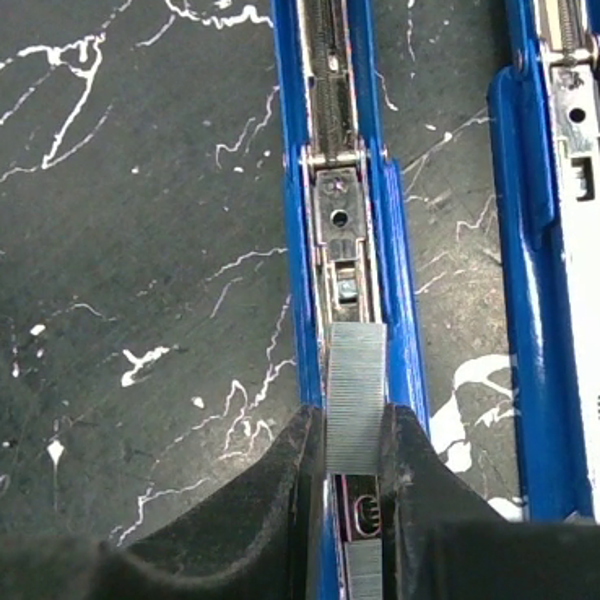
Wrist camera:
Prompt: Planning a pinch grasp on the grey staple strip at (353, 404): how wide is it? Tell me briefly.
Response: Looks like 1.2 centimetres.

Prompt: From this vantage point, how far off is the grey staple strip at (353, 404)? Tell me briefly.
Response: It's roughly 14.7 centimetres from the lens.

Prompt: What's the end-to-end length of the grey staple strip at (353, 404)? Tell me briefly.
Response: 3.1 centimetres end to end.

